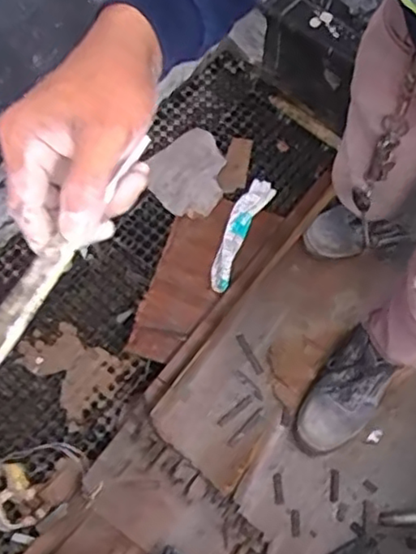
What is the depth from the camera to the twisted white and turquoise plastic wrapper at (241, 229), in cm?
137.6
